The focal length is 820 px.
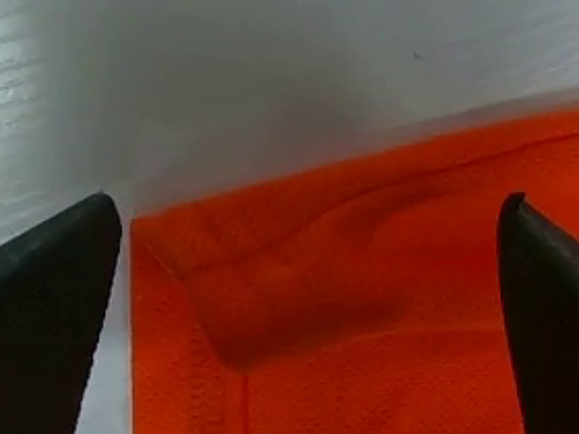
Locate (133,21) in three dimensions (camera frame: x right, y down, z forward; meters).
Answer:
(-0.030, -0.038, 0.155)

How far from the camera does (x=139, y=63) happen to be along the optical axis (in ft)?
0.520

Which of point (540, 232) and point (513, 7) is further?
point (513, 7)

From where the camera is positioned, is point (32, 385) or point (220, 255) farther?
point (220, 255)

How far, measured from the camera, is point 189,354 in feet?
0.596

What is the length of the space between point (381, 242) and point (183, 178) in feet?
0.145

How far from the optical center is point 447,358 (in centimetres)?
18.9

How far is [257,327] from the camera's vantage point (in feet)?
0.593

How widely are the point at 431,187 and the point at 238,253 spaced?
0.043 m

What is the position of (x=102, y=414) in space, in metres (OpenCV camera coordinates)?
(-0.041, 0.043, 0.187)

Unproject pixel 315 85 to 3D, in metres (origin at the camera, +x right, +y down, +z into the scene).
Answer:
(0.005, -0.027, 0.164)

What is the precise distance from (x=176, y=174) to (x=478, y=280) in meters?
0.070

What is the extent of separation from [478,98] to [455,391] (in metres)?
0.070

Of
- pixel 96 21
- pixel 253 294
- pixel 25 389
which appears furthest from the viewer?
pixel 253 294

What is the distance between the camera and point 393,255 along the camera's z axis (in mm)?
177

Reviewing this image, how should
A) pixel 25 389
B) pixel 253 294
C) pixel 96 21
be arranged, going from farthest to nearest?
1. pixel 253 294
2. pixel 96 21
3. pixel 25 389

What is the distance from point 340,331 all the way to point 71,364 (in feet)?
0.224

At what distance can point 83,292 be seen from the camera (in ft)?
0.449

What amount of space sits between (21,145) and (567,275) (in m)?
0.108

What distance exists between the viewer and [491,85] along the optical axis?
0.167 m

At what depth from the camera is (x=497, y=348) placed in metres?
0.190

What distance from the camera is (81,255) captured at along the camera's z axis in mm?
135

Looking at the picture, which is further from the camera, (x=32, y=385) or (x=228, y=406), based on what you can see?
(x=228, y=406)
